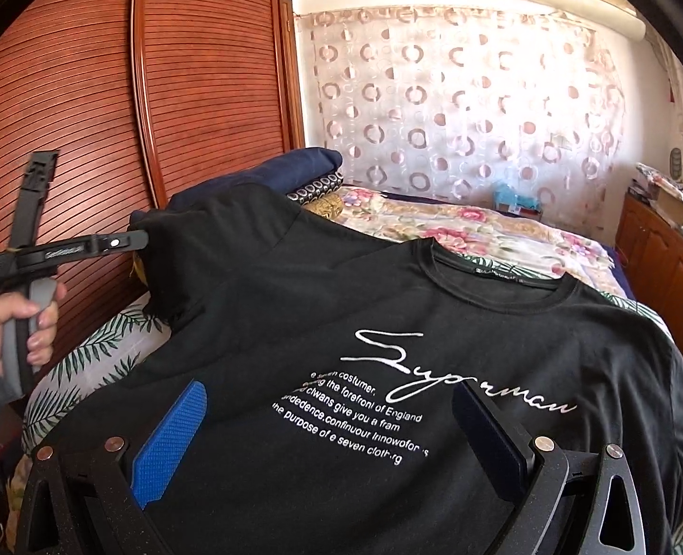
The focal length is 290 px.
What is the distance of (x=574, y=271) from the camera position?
2.754 feet

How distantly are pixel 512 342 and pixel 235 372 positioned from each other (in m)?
0.251

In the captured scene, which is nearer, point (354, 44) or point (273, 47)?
point (273, 47)

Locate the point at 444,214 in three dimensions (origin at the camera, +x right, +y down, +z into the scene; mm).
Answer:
(467, -288, 1263)

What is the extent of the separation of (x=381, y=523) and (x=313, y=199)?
0.440 meters

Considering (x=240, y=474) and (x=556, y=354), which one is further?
(x=556, y=354)

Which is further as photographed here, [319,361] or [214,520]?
[319,361]

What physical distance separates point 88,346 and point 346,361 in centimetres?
32.0

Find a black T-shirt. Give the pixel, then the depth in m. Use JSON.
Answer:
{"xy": [378, 354], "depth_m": 0.240}

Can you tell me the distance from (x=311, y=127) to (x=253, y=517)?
2.363m

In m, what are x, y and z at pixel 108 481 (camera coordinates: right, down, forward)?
(-0.055, 0.048, 0.040)

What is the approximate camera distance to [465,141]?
1.670 meters

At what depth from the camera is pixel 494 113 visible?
58.40 inches

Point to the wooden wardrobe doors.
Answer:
(94, 117)

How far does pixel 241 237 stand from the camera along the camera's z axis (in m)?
0.333

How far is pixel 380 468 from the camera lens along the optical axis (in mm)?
155

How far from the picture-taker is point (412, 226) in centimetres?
116.0

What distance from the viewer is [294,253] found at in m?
0.376

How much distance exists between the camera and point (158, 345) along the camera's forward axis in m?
0.267
